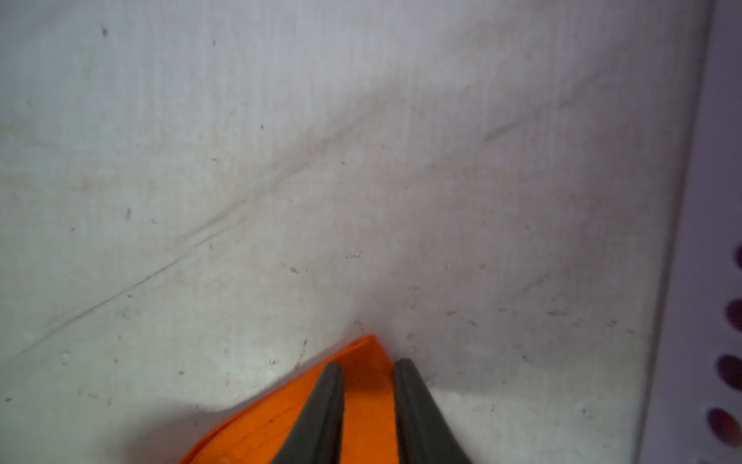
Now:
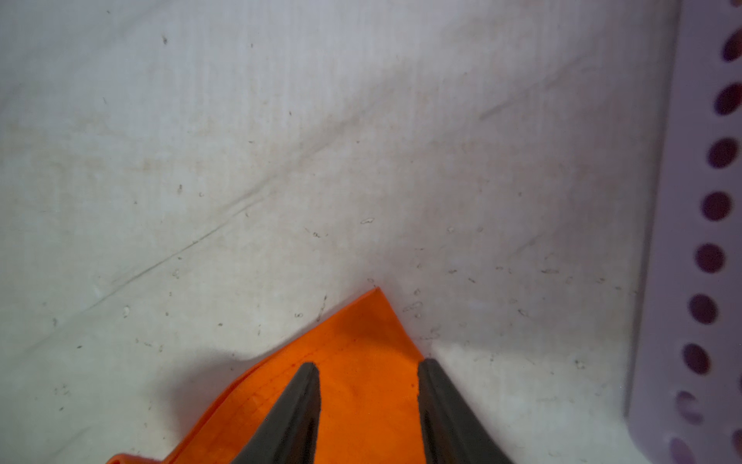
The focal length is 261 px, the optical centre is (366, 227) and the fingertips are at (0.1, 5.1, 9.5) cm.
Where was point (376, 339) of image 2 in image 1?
[367, 390]
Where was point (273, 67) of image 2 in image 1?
[240, 70]
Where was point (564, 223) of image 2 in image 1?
[575, 260]
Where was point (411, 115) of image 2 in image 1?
[406, 133]
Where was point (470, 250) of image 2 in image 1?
[471, 289]
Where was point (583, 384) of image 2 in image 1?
[590, 435]
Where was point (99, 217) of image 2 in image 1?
[27, 246]
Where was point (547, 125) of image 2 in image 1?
[559, 150]
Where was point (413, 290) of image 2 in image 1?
[406, 334]
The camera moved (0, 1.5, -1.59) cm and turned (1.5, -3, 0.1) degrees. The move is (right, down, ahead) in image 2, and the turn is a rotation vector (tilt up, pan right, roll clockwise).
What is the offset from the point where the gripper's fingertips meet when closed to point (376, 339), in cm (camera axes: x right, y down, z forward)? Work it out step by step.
Match in image 1: (367, 390)
Lens distortion: small
Corrected for the turn = (367, 390) rotated by (-1.5, 3, -0.1) degrees = (381, 400)
Disparity in y = 400 − 339 = 61 px
Pixels from centre = 400 − 227 = 173 px
Depth = (focal length × move down − pixels from centre × move ahead) ÷ disparity = (261 × 1.5 − 173 × (-1.59)) ÷ 61 = (391.5 − (-275.07)) ÷ 61 = 666.57 ÷ 61 = 10.9 cm
Right of the camera ≈ 0.4 cm
Down from the camera ≈ 4.4 cm
Offset = (right, down, depth) − fingertips = (0.4, 4.4, 10.9) − (0.1, 5.1, 9.5) = (0.3, -0.7, 1.4) cm
Would closing now pinch that exact spot? no
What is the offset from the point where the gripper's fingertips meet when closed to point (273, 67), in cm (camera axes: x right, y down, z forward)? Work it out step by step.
Match in image 1: (240, 70)
Lens distortion: small, but non-square pixels can throw off triangulation
Estimated depth ≈ 11.5 cm
Right of the camera ≈ -4.1 cm
Down from the camera ≈ -6.6 cm
Offset = (right, down, depth) − fingertips = (-4.1, -6.6, 11.5) − (0.1, 5.1, 9.5) = (-4.2, -11.7, 2.0) cm
Would closing now pinch that exact spot? no
